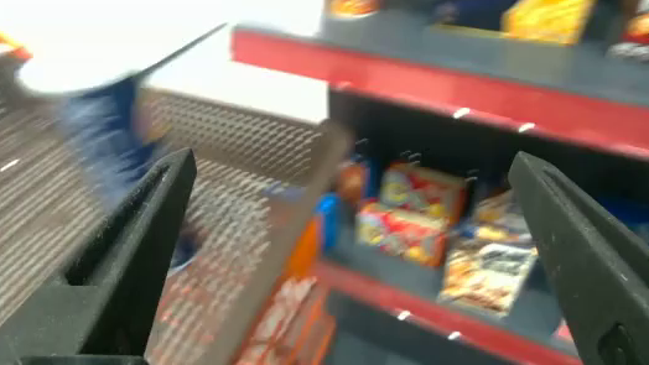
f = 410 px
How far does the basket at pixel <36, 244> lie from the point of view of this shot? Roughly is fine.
46 centimetres.
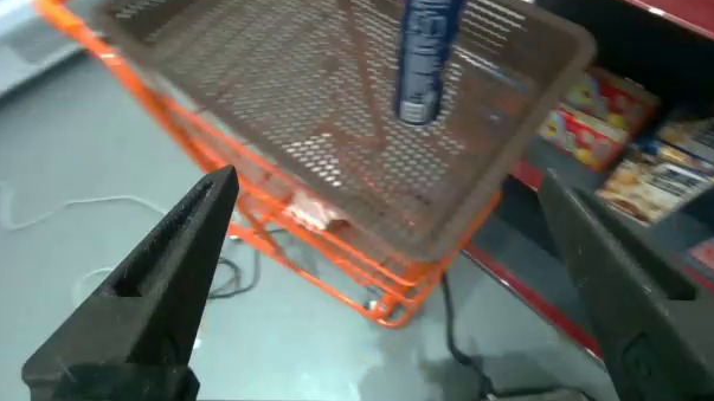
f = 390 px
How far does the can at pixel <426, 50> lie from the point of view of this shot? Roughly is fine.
42 centimetres.
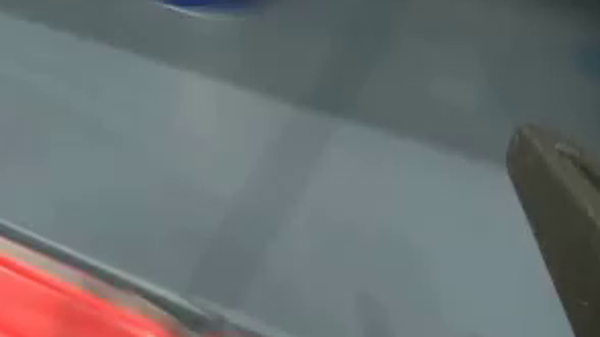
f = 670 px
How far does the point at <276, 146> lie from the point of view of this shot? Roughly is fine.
31 centimetres.
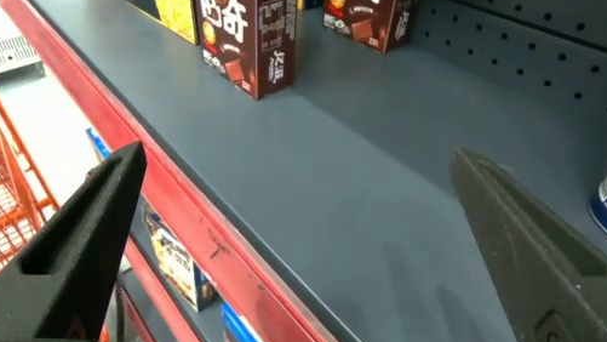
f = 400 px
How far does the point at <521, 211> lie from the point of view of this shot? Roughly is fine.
10 centimetres.
